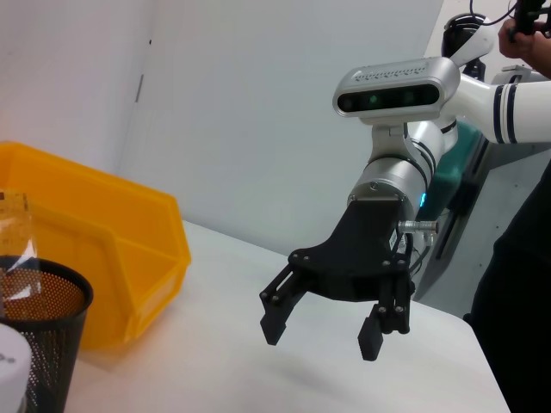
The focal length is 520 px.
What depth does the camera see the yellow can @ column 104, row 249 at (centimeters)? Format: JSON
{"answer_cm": 41.2}

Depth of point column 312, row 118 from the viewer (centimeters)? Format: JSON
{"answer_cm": 80.8}

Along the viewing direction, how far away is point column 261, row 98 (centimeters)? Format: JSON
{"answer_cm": 81.2}

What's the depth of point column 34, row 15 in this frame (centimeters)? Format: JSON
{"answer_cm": 52.2}

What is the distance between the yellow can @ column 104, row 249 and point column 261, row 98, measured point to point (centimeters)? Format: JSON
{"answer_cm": 46.3}

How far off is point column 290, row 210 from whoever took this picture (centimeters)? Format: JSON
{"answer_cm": 85.0}

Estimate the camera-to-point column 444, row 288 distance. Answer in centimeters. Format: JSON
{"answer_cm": 204.6}

